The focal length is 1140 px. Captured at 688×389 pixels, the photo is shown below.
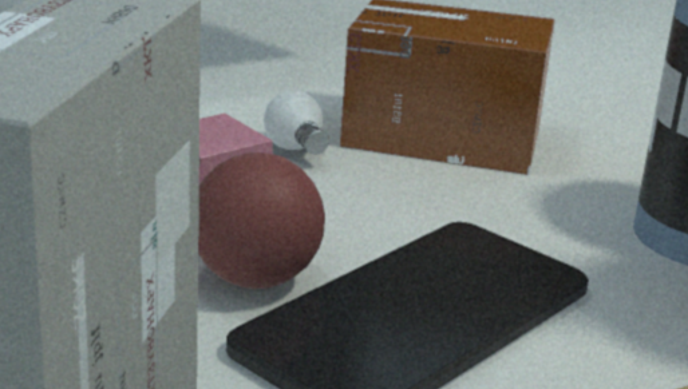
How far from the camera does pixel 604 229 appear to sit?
55.4cm

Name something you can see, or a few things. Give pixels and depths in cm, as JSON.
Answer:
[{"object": "ball", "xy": [259, 219], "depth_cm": 44.8}, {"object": "box", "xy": [446, 84], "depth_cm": 59.5}, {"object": "bulb", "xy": [296, 122], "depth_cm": 59.5}]

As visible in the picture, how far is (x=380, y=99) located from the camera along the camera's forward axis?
0.606m

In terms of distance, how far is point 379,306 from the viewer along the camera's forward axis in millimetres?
459

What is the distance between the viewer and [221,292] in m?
0.477

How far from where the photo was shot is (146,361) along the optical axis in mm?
301

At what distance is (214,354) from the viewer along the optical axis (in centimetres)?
43.5

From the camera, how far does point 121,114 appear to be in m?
0.257
